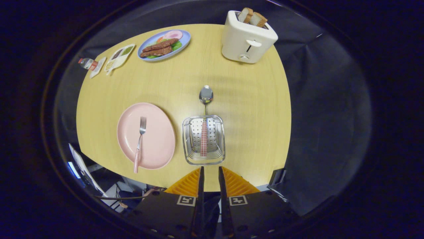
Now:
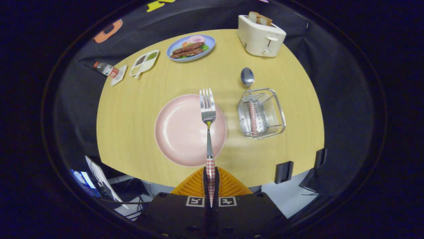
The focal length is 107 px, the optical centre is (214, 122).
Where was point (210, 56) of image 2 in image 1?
[179, 56]
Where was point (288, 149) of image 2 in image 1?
[239, 168]
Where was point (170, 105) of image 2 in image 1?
[130, 110]
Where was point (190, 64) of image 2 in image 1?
[156, 65]
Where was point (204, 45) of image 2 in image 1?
[178, 42]
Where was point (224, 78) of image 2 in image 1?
[184, 85]
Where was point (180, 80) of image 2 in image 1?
[143, 82]
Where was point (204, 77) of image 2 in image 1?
[165, 82]
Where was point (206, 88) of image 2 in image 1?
[163, 94]
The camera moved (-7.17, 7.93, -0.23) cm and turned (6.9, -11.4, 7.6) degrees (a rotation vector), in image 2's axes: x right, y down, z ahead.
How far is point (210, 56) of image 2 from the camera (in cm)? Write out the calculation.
Same point in image 1: (179, 56)
Lens distortion: too large to triangulate
Depth ≈ 32.8 cm
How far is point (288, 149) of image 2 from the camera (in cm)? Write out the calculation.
Same point in image 1: (239, 168)
Lens distortion: too large to triangulate
Depth ≈ 25.2 cm
